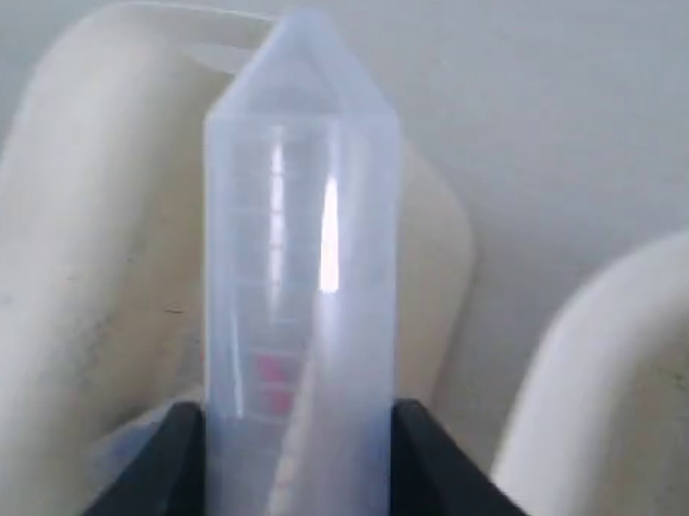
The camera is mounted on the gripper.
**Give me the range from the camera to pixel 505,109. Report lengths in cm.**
Approximately 36 centimetres

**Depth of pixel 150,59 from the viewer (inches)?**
Approximately 14 inches

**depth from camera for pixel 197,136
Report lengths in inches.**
Approximately 16 inches

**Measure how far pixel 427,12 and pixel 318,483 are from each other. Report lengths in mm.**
Approximately 337 millimetres

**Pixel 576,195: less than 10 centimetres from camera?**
No

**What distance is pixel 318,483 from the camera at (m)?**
Approximately 0.09 metres

